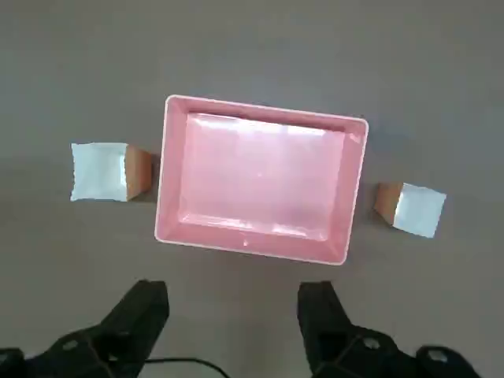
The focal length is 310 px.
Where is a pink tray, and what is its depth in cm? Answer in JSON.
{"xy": [260, 180], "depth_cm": 59.0}
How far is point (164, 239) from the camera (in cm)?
51.3
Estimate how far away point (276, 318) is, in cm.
63.1
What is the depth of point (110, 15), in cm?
55.8
